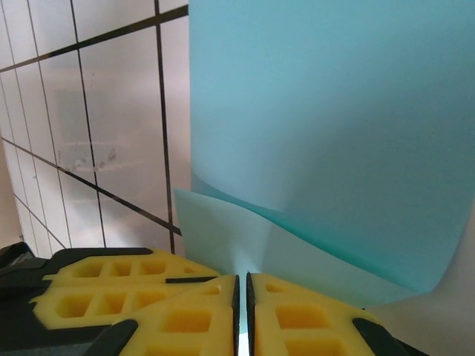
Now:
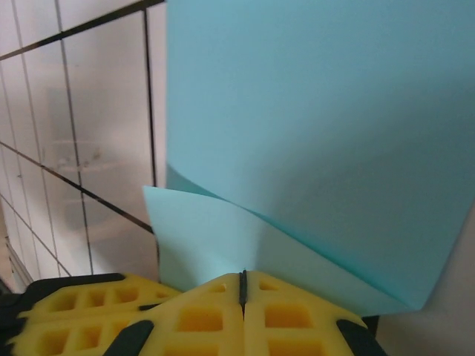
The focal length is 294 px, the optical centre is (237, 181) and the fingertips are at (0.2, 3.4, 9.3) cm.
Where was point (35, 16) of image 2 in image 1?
[53, 27]
